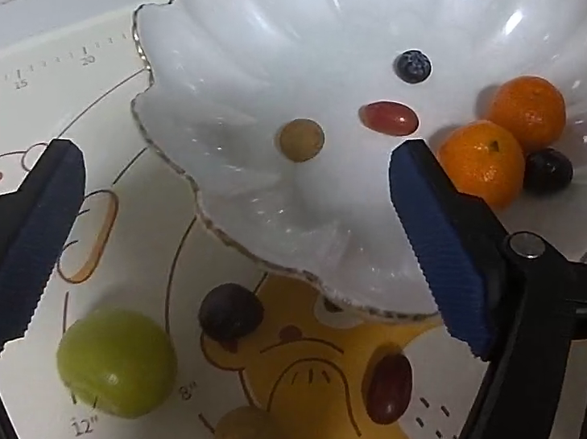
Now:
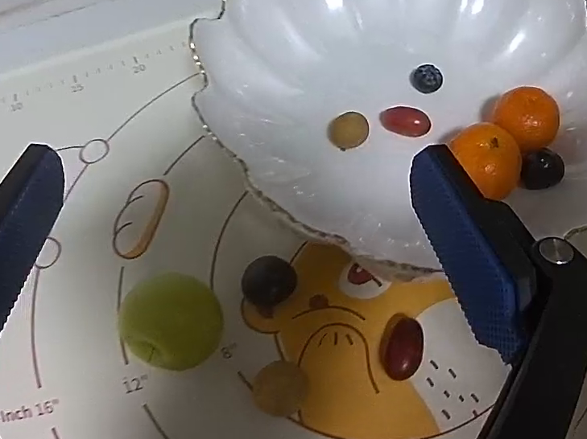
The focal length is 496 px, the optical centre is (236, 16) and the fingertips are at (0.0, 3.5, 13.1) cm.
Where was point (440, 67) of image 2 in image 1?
[427, 53]
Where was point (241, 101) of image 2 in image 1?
[194, 99]
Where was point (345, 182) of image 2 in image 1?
[320, 189]
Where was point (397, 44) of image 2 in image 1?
[379, 27]
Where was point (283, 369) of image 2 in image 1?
[248, 417]
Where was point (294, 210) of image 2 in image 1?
[250, 239]
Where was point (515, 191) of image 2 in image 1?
[517, 200]
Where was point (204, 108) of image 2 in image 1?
[145, 111]
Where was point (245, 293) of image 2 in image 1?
[204, 326]
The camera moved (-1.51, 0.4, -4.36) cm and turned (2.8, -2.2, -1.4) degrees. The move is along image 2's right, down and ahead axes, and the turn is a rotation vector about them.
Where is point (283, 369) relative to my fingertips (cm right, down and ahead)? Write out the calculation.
Same point in image 1: (248, 417)
Lens distortion: too large to triangulate
Estimated depth ≈ 18.1 cm
Right of the camera ≈ 2.1 cm
Down from the camera ≈ 15.8 cm
Offset = (right, down, depth) - fingertips = (2.1, 15.8, 18.1) - (0.0, 3.5, 13.1) = (2.1, 12.3, 5.0) cm
Between the fingers? no
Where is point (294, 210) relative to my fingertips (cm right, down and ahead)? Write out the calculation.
Same point in image 1: (250, 239)
Lens distortion: large, but it mostly cancels out here
With the camera's turn undone = (250, 239) rotated by (-2.8, 2.2, 1.4) degrees = (264, 270)
Parallax in y = 270 - 210 = 60 px
Pixels from centre = 270 - 16 = 254 px
Depth = (focal length * move down - pixels from centre * move ahead) / parallax = (496 * 0.4 - 254 * (-4.36)) / 60 = (198.4 - (-1107.44)) / 60 = 1305.84 / 60 = 21.8 cm
Right of the camera ≈ 2.7 cm
Down from the camera ≈ 9.0 cm
Offset = (right, down, depth) - fingertips = (2.7, 9.0, 21.8) - (0.0, 3.5, 13.1) = (2.7, 5.5, 8.7) cm
Between the fingers? no
